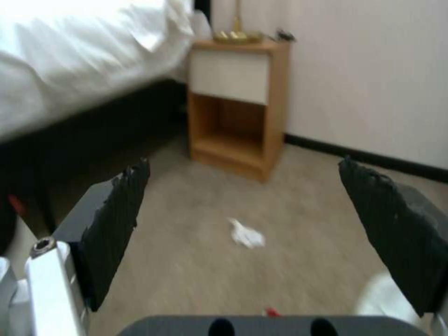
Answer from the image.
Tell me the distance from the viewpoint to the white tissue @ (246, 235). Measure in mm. 770 mm
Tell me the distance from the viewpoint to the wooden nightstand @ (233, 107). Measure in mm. 1295 mm
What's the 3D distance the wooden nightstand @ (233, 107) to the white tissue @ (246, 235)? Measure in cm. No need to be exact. 68 cm
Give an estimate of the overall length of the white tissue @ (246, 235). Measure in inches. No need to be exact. 5 in
